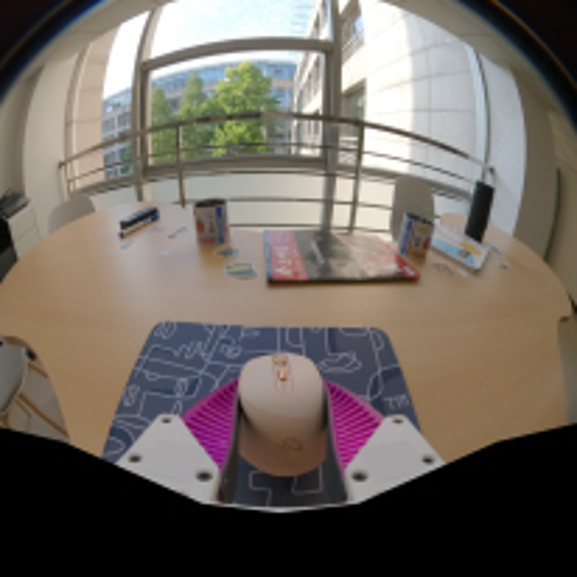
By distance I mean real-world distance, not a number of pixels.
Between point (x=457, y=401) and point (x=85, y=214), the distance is 169.3 centimetres.
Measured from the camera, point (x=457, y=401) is 20.5 centimetres away.
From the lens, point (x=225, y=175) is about 165.9 centimetres away.
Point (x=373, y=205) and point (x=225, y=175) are 115.7 centimetres apart.
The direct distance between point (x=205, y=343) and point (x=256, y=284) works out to 13.5 centimetres.
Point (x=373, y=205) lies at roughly 175.3 centimetres from the camera.
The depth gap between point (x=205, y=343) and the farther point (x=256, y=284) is 10.5 centimetres.
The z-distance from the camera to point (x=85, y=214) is 100.3 centimetres.
